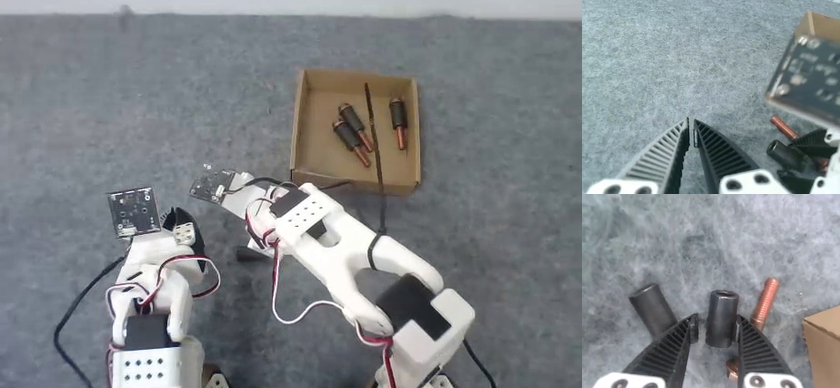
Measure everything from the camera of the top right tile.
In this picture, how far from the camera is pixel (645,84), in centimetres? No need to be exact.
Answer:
19 centimetres
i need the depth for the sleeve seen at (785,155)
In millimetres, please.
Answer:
163 millimetres
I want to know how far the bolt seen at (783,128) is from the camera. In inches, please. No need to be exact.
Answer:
7 inches
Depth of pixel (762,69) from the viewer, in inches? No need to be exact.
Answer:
9 inches
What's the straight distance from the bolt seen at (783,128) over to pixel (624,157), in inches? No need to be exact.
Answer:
6 inches
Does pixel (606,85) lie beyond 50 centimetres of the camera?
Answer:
no
